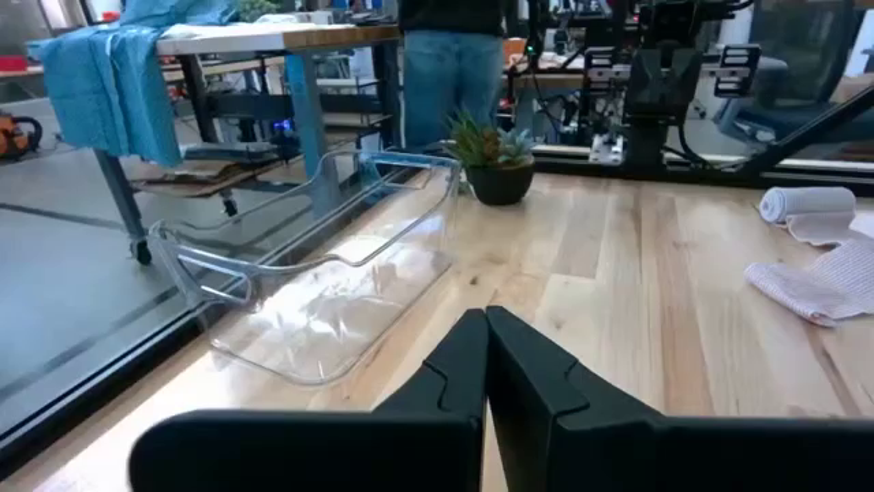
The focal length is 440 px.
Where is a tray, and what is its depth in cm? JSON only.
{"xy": [310, 298], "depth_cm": 41.6}
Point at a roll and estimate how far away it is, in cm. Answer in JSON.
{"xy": [787, 202], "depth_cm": 51.2}
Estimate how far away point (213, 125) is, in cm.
195.7
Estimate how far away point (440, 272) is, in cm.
44.8
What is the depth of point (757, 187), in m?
0.632
